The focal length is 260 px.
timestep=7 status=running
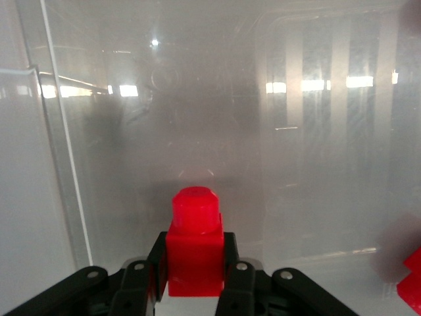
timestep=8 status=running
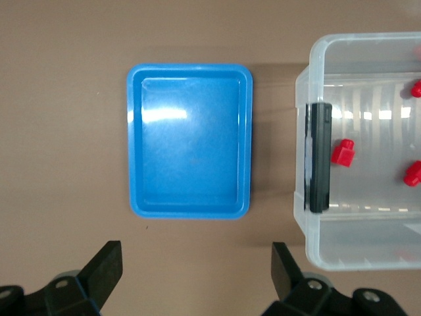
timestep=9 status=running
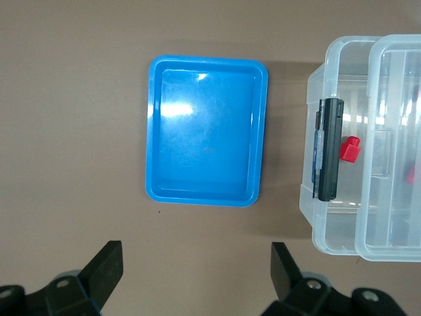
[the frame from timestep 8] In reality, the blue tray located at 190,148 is 266 millimeters wide.
